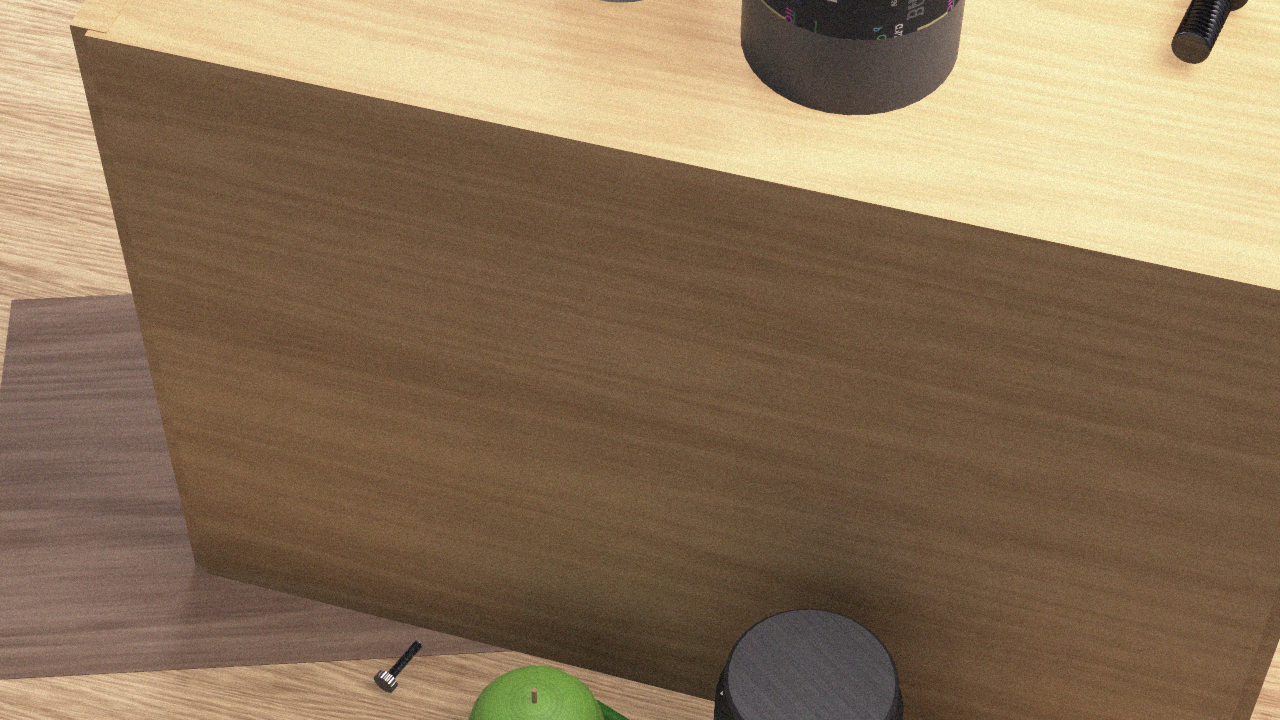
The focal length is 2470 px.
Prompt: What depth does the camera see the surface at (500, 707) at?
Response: 1.16 meters

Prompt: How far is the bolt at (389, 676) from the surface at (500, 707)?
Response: 0.09 meters

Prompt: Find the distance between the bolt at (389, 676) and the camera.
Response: 1.23 meters

